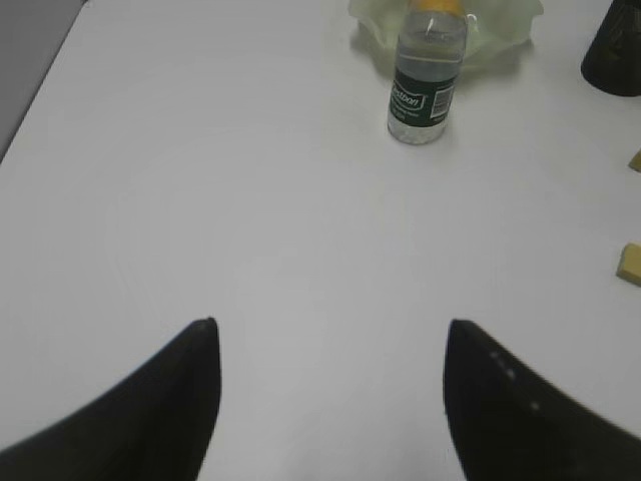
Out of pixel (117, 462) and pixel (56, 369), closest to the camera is pixel (117, 462).
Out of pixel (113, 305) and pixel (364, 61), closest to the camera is pixel (113, 305).
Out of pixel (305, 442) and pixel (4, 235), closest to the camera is pixel (305, 442).
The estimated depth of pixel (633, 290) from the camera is 0.392 metres.
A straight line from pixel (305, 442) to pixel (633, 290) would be 0.280 metres long.
